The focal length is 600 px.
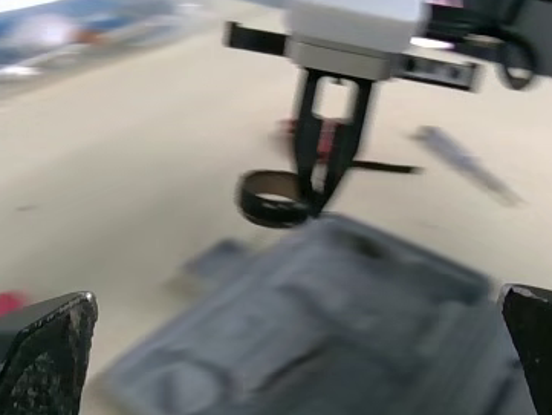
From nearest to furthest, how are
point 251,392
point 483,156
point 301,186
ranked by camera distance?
point 251,392
point 301,186
point 483,156

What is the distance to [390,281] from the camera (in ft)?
1.14

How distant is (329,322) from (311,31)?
0.481 feet

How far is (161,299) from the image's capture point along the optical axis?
318 mm

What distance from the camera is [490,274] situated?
373 millimetres

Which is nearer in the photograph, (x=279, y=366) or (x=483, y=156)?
(x=279, y=366)

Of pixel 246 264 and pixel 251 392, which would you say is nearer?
pixel 251 392

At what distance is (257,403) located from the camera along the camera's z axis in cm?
25.7

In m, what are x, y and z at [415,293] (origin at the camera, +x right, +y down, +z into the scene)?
(0.078, 0.048, 0.339)

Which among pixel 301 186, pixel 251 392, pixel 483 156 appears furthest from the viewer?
pixel 483 156

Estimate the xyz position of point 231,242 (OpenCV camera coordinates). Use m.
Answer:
(-0.026, 0.021, 0.366)

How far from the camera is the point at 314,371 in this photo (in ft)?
0.91

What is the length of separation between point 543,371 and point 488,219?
0.36 meters

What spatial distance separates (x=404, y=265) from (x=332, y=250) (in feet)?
0.14

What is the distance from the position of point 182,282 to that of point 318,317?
78 mm

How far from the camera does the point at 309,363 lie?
0.923ft

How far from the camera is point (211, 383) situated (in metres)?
0.26

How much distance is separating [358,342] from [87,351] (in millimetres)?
216

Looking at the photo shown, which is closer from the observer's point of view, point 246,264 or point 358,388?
point 358,388

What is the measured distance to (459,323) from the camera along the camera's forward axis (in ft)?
1.02

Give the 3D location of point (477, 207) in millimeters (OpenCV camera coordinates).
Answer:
(146, 0, 444)

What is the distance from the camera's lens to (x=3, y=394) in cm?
6.3

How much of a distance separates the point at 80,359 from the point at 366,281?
0.869 ft
